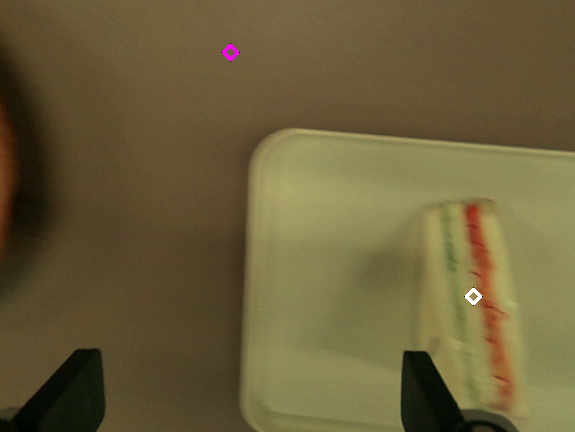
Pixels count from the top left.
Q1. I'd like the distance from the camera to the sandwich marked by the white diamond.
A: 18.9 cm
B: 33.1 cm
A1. B: 33.1 cm

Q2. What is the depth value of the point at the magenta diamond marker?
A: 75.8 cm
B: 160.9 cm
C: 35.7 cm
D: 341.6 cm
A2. C: 35.7 cm

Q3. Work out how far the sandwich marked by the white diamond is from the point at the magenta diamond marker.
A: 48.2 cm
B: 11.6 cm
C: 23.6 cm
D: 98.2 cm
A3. C: 23.6 cm

